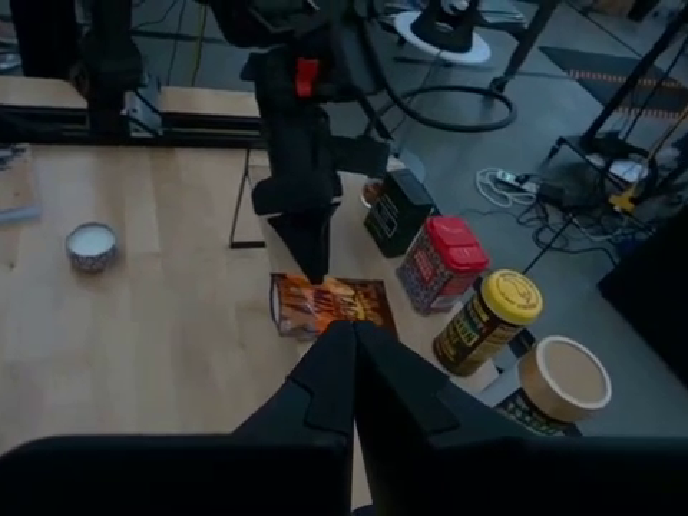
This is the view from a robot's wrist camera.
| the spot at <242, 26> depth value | 375 mm |
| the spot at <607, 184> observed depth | 2409 mm |
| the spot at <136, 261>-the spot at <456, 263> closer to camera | the spot at <456, 263> |
